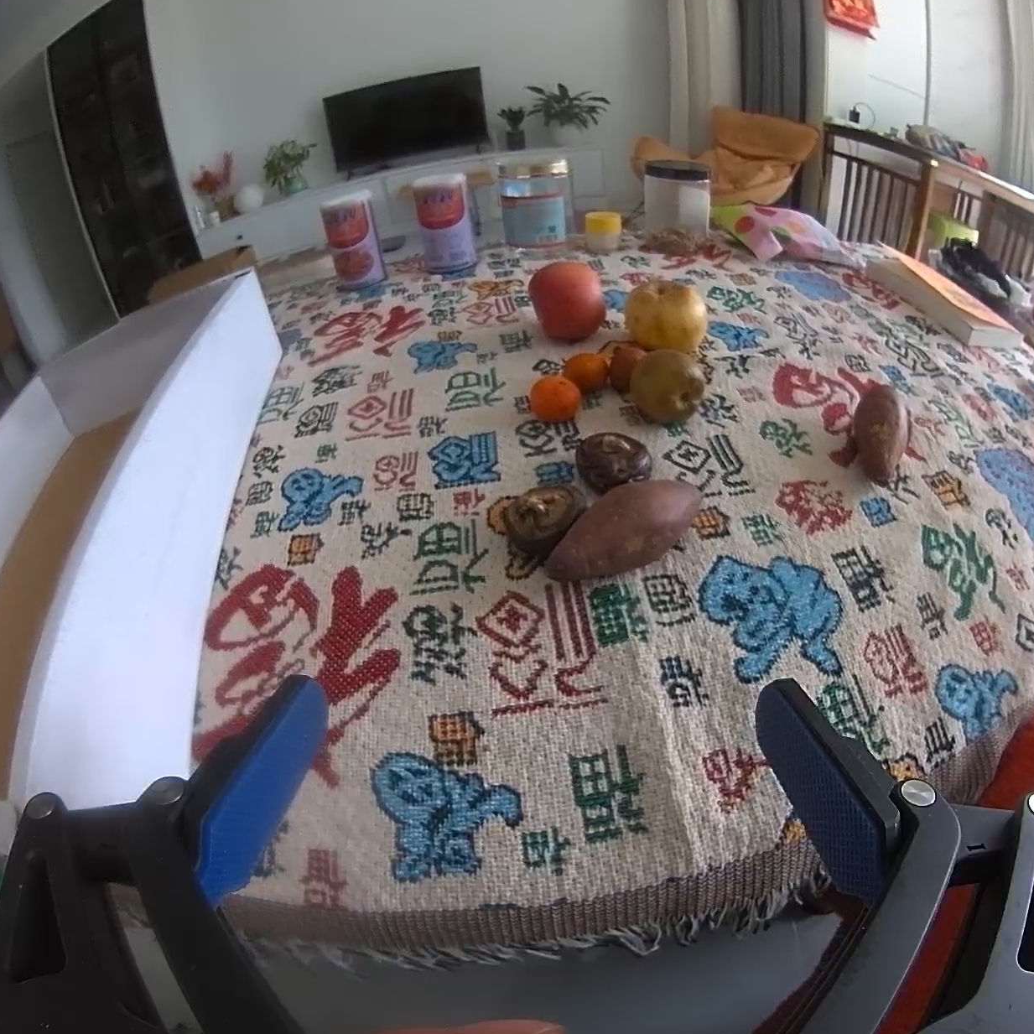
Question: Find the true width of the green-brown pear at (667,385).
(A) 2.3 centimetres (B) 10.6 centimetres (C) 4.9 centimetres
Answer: C

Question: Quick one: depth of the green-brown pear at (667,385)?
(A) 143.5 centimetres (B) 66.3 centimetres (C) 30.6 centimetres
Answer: C

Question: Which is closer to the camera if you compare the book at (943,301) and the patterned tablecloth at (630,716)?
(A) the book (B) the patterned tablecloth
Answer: B

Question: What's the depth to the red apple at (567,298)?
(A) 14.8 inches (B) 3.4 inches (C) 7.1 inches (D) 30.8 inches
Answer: A

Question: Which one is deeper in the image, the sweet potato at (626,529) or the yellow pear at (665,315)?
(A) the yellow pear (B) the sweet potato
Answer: A

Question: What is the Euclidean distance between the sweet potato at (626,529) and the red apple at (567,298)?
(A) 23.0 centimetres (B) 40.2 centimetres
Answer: A

